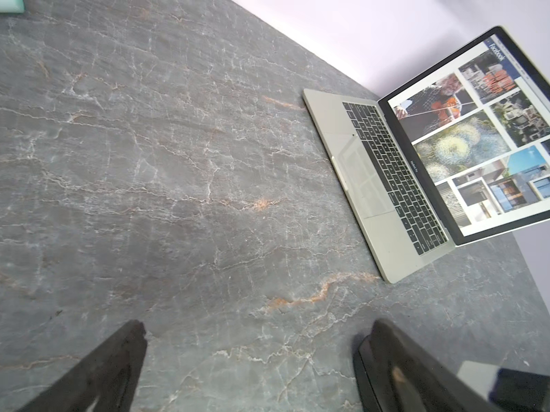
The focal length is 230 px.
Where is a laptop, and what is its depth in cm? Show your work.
Location: (367, 186)
Opposite edges: (426, 71), (491, 236)
Span in the image = √((491 - 426)² + (236 - 71)²) = 177 px
Real span ≈ 30.3 cm
Depth = focal length · real span / span in the image = 230 · 30.3 / 177 = 39.4 cm
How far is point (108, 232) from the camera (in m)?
0.189
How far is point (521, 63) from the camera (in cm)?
37.6
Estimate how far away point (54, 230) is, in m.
0.174
